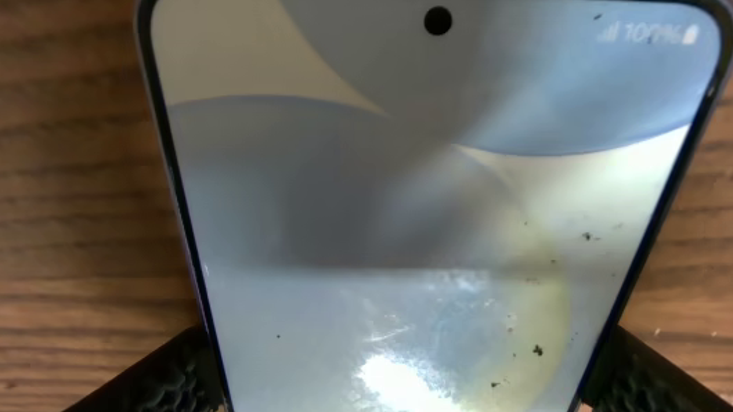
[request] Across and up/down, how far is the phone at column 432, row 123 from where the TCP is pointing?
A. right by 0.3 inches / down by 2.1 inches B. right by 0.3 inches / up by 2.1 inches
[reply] B
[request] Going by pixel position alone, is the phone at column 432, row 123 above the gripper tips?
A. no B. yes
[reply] B
